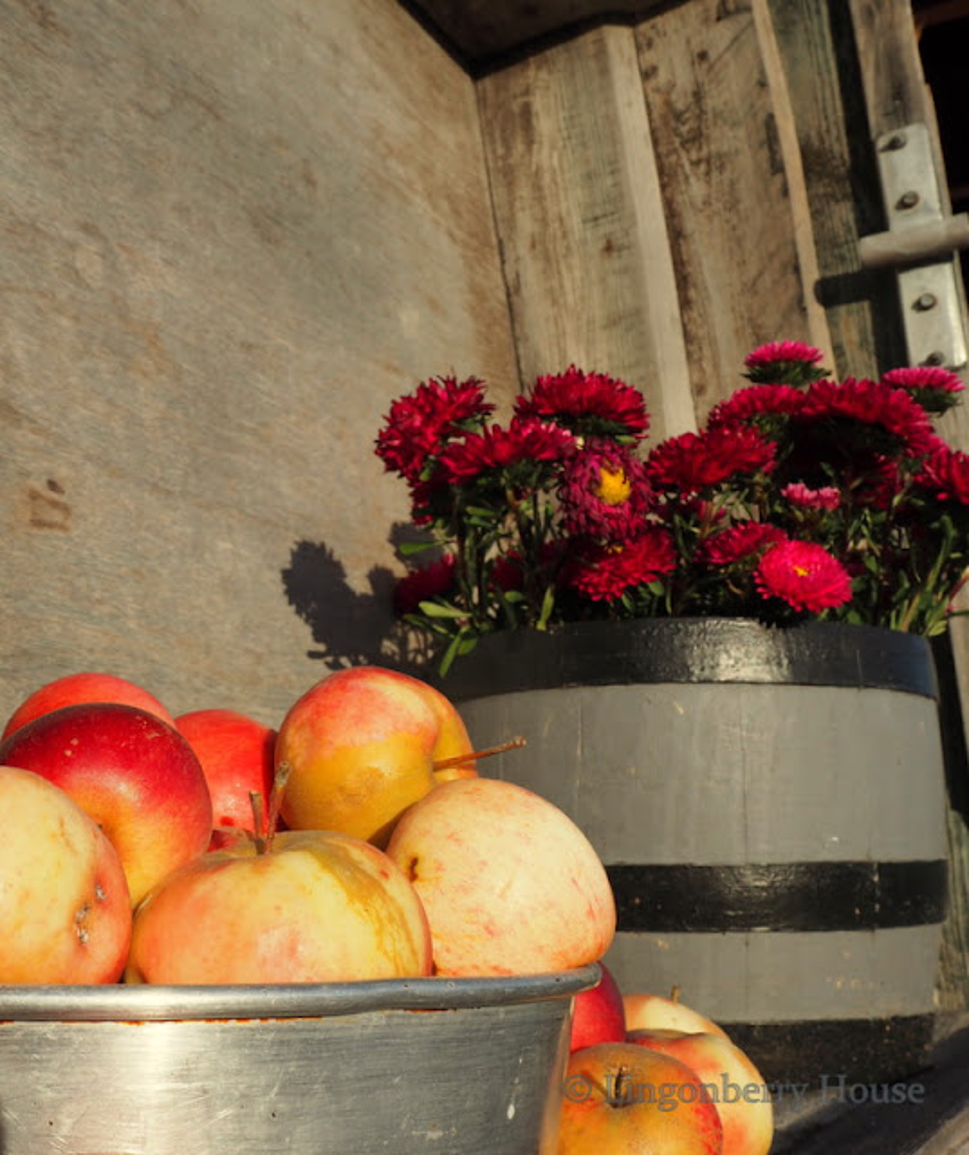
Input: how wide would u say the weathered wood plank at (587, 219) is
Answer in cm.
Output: That'd be about 10.9 centimetres.
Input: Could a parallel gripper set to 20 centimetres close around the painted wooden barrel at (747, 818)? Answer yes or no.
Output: no
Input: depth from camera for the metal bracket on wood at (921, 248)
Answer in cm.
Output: That's 110.7 centimetres.
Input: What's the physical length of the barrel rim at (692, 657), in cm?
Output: Roughly 23.4 centimetres at its longest.
